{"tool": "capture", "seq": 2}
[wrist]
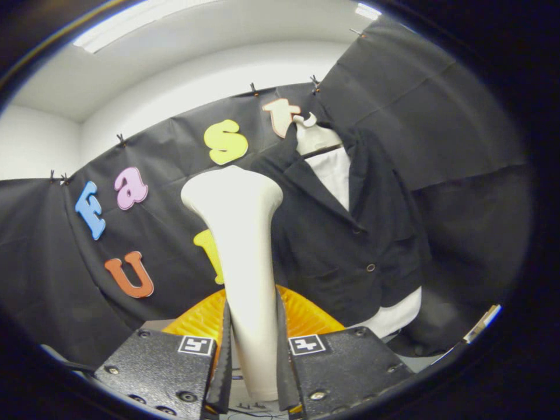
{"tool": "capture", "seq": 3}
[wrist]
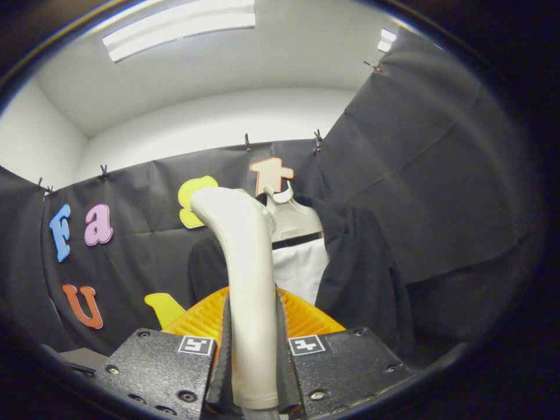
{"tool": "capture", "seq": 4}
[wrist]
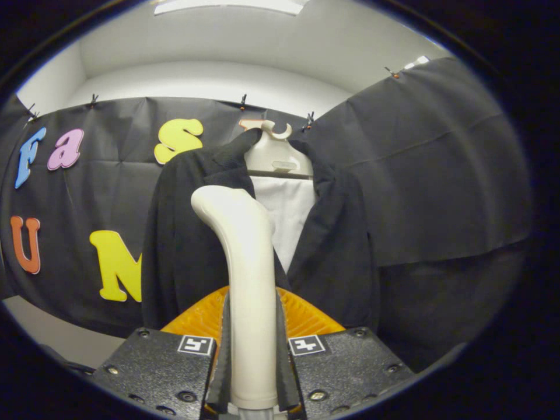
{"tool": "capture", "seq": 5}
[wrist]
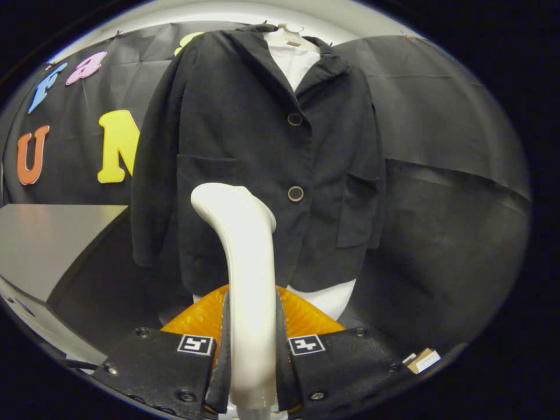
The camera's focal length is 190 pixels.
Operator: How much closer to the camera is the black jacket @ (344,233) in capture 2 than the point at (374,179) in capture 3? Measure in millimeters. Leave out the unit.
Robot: 145
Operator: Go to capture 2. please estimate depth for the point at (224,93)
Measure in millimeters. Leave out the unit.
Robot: 778
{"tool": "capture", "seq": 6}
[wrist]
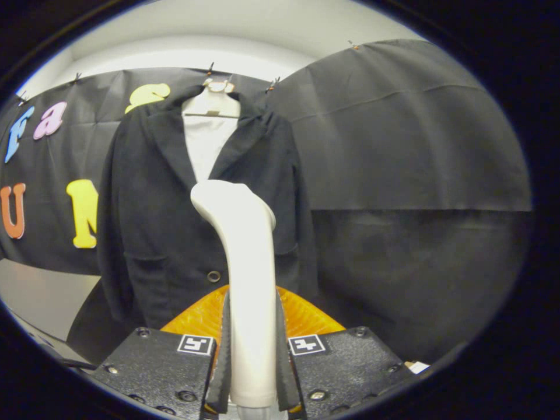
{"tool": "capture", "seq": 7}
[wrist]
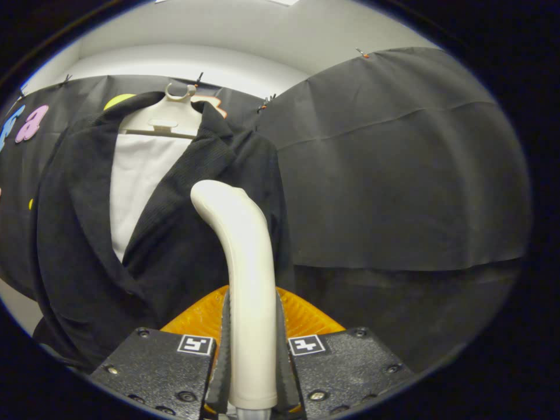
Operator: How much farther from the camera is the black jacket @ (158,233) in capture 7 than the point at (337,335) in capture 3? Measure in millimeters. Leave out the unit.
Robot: 105
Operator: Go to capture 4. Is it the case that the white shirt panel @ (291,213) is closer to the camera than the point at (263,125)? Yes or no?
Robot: Yes
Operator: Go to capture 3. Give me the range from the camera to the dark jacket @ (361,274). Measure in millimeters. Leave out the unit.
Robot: 294
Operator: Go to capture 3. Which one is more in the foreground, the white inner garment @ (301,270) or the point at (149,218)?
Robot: white inner garment @ (301,270)
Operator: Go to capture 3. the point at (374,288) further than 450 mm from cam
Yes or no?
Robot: No
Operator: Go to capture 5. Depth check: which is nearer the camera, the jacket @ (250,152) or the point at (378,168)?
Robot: jacket @ (250,152)
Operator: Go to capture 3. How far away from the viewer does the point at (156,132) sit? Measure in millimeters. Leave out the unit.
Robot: 940
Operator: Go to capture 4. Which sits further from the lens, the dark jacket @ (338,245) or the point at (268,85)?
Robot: point at (268,85)
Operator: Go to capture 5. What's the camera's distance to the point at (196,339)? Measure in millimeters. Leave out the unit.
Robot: 58
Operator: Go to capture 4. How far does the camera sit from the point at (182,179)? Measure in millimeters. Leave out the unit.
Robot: 243
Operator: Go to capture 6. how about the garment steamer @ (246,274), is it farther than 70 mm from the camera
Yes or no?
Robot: Yes
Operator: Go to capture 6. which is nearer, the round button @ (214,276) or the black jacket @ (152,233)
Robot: black jacket
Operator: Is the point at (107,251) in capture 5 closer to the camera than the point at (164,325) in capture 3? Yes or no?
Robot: Yes
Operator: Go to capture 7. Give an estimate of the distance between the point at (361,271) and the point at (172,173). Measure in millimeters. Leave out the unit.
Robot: 406
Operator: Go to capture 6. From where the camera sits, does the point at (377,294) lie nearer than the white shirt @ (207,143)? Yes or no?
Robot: No
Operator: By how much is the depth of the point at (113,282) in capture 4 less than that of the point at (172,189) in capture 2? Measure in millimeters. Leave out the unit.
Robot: 334
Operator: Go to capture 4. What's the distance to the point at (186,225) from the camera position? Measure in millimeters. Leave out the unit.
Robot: 224
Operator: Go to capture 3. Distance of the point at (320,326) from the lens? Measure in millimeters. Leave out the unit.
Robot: 83
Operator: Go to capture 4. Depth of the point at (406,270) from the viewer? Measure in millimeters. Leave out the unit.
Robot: 438
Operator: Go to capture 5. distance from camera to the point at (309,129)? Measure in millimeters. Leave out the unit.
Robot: 250
